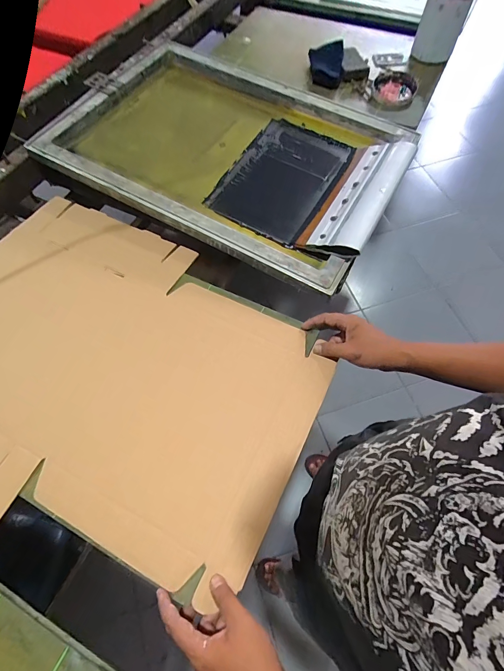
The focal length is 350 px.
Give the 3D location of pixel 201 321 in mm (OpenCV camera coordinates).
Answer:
(-83, -22, 565)

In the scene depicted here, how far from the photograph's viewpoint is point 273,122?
30.07 inches

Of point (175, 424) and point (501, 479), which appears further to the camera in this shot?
point (175, 424)

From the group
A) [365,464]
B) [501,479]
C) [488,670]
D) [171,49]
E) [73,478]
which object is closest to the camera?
[488,670]

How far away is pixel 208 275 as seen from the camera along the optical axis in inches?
55.39

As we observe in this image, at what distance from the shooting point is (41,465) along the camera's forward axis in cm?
46.3

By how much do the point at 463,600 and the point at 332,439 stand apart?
1188 mm

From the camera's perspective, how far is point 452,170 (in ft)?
6.81

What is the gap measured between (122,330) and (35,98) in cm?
65.4

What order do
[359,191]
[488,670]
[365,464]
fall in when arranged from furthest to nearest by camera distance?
[359,191] > [365,464] > [488,670]

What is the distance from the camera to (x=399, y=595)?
241mm

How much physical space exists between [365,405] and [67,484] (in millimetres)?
1108

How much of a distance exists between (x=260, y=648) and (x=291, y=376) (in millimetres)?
312

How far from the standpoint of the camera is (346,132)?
756 mm

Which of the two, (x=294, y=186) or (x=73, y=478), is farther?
(x=294, y=186)

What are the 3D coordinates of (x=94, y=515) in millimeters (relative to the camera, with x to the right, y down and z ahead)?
(-196, 226, 432)

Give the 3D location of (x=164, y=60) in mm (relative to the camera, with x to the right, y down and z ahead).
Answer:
(-206, -646, 810)

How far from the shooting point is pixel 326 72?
0.84m

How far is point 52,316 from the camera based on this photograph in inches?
22.87

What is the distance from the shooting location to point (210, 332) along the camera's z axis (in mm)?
560

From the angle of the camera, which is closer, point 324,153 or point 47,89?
point 324,153

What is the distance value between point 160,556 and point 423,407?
1.14 meters

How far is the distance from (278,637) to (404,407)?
85.7 cm
